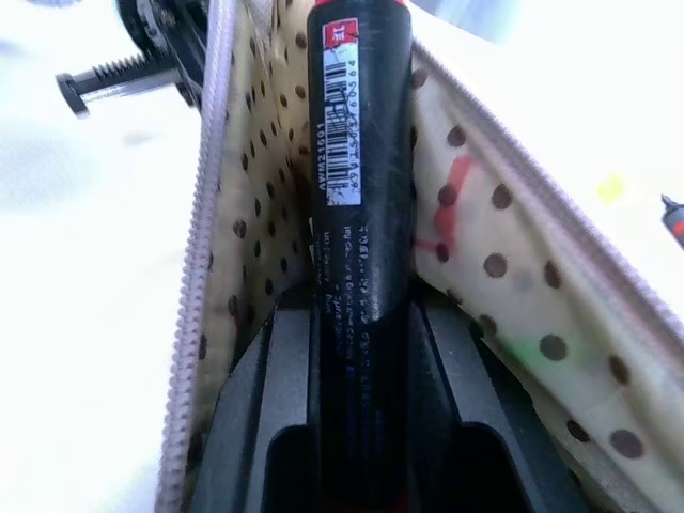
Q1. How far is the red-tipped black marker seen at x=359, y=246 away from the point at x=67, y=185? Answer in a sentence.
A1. A string stretched from the red-tipped black marker seen at x=359, y=246 to the point at x=67, y=185 would measure 20.2 centimeters.

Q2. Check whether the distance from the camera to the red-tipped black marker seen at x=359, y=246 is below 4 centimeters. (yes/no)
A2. No

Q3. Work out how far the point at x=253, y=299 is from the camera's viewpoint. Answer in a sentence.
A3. Measured from the camera, the point at x=253, y=299 is 8.8 centimeters away.

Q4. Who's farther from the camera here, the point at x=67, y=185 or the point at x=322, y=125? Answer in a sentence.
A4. Given the point at x=67, y=185 and the point at x=322, y=125, the farther one from the lens is the point at x=67, y=185.

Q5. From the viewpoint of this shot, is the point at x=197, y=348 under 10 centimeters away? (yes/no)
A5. Yes

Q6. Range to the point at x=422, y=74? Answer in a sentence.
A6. The distance from the camera to the point at x=422, y=74 is 7.9 centimeters.

